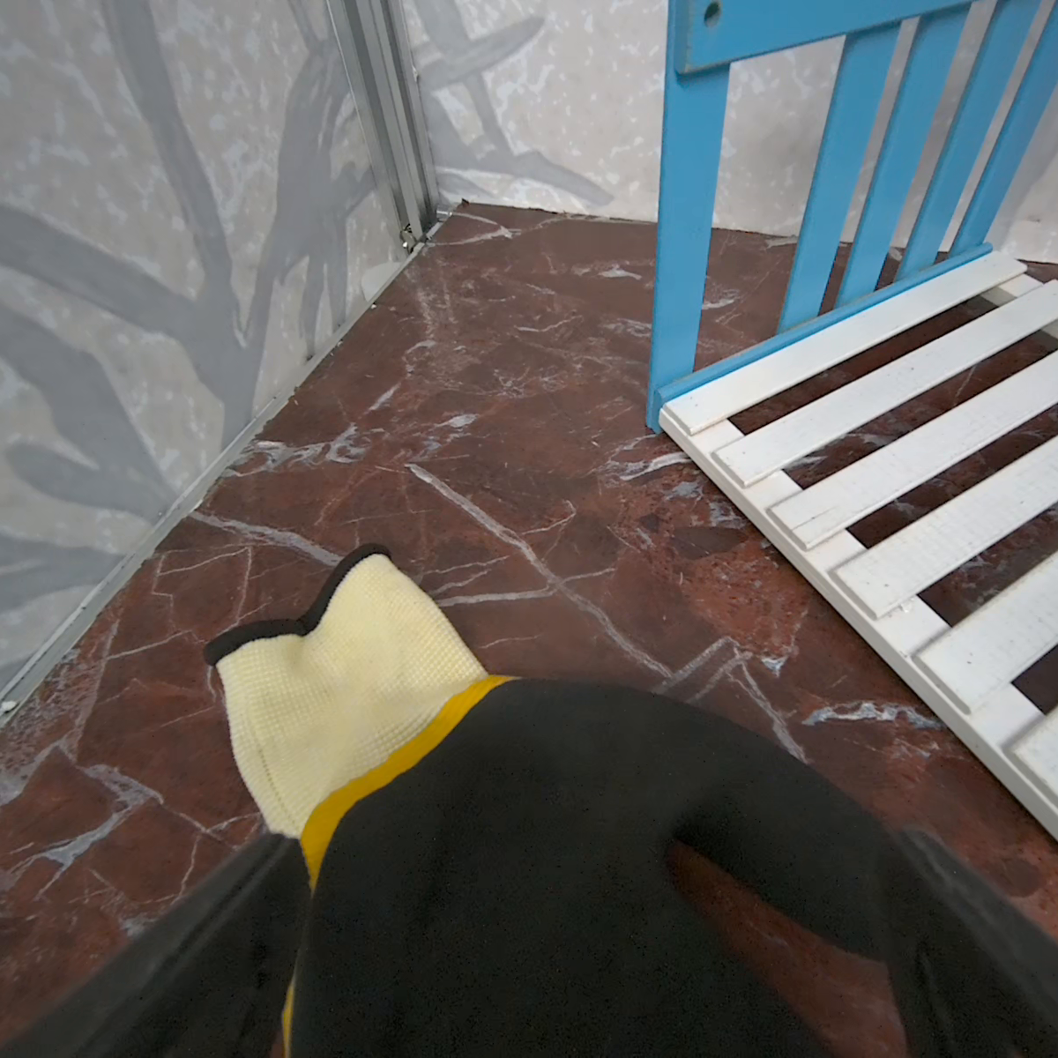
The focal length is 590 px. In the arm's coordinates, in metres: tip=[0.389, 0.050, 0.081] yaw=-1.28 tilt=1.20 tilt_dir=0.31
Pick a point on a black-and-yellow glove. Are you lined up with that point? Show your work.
Black-and-yellow glove: pixel (523, 761)
Spot straight below the gripper: (594, 920)
Gap right in the image: about -0.019 m
Gap up in the image: about 0.036 m
Image right, in the arm's axes = (cos(yaw), sin(yaw)) = (cos(-1.28), sin(-1.28)) = (0.287, -0.958)
Image up, in the arm's axes = (-sin(yaw), cos(yaw)) = (0.958, 0.287)
Move = gap right * image right + gap up * image up = -0.019 * (0.287, -0.958) + 0.036 * (0.958, 0.287) = (0.029, 0.029) m
Goal = tip + move = (0.389, 0.050) + (0.029, 0.029) = (0.418, 0.079) m
Distance to move = sqrt(0.029^2 + 0.029^2) = 0.041 m
Lined up (within 0.02 m)? 0.041 >= 0.02, so no
